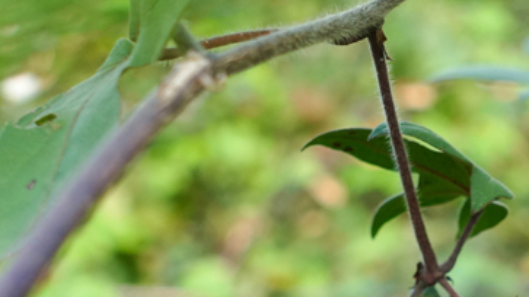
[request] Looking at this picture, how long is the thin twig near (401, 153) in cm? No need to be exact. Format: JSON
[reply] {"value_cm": 5}
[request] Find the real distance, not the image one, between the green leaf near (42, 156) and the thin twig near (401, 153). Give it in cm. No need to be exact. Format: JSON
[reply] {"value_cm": 8}
